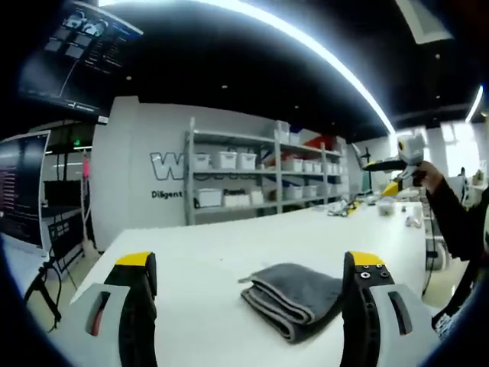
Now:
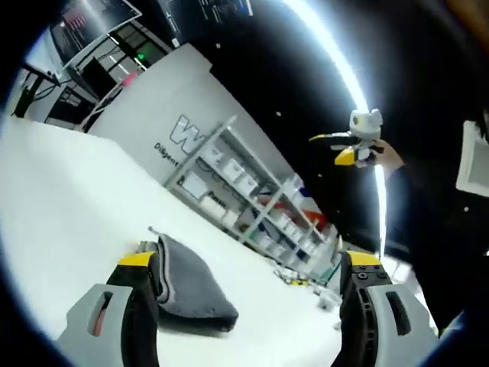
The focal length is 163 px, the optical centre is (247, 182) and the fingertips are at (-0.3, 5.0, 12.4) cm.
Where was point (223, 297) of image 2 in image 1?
[331, 278]
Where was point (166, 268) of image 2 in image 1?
[284, 297]
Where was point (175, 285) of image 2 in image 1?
[303, 303]
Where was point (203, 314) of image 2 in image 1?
[330, 303]
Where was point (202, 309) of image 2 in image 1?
[326, 300]
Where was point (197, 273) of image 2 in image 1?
[302, 278]
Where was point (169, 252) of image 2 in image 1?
[271, 284]
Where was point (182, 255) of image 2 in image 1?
[279, 276]
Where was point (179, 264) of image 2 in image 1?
[286, 285]
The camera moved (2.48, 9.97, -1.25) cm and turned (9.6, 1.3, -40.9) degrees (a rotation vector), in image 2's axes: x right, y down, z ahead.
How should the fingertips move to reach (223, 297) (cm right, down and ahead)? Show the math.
Same point in image 1: (331, 278)
Lens distortion: too large to triangulate
Estimated depth ≈ 24.0 cm
Right of the camera ≈ -4.3 cm
Down from the camera ≈ 21.0 cm
From the fingertips = (right, down, depth) - fingertips = (-4.3, 21.0, 24.0) - (-0.3, 5.0, 12.4) = (-4.0, 16.0, 11.6) cm
Is that point where the fingertips would close? no
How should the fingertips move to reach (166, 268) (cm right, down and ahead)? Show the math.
Same point in image 1: (284, 297)
Lens distortion: too large to triangulate
Estimated depth ≈ 20.9 cm
Right of the camera ≈ -12.7 cm
Down from the camera ≈ 13.7 cm
From the fingertips = (right, down, depth) - fingertips = (-12.7, 13.7, 20.9) - (-0.3, 5.0, 12.4) = (-12.4, 8.7, 8.5) cm
Is that point where the fingertips would close? no
